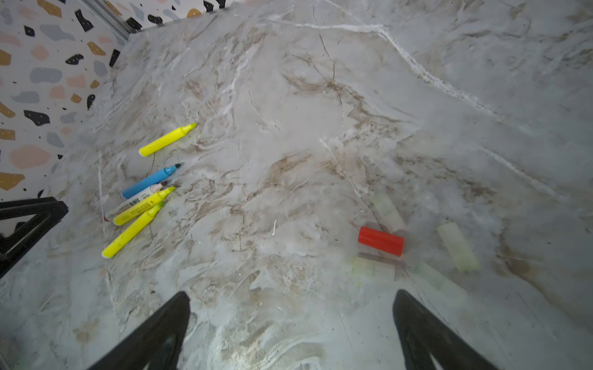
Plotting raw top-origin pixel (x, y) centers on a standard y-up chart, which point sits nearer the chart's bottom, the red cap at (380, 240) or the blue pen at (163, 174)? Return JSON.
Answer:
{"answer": "the blue pen"}
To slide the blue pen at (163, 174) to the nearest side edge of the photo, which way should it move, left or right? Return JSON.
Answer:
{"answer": "left"}
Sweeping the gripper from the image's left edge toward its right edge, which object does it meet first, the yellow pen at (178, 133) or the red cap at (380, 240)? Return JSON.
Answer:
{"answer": "the yellow pen"}
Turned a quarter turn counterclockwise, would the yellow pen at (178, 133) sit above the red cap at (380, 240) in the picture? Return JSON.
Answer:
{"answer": "no"}
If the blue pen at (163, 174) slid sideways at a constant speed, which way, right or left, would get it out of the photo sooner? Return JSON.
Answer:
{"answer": "left"}
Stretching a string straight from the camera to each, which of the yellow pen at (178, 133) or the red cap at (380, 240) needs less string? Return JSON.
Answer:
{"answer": "the red cap"}
